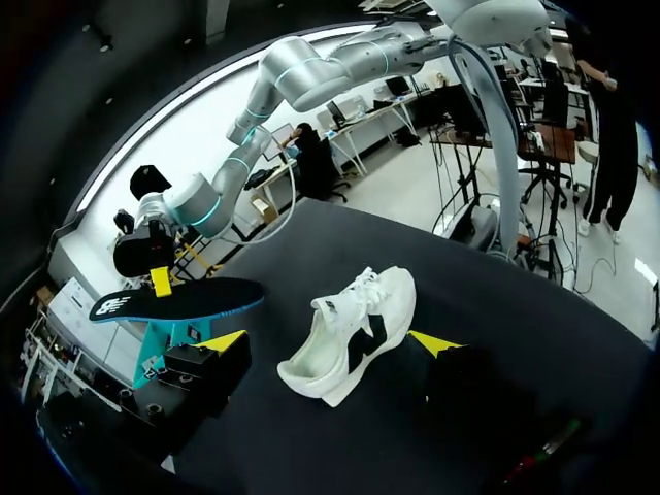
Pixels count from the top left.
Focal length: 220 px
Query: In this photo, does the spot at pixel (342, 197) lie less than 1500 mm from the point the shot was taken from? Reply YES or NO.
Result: NO
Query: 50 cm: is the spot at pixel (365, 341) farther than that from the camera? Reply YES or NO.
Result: NO
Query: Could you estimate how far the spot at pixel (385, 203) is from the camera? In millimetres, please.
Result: Around 2211 mm
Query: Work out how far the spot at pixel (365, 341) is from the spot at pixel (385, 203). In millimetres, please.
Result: Around 2081 mm
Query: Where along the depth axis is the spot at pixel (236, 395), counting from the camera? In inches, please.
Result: Around 15.9 in
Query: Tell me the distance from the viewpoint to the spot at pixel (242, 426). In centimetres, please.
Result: Around 33.1 cm
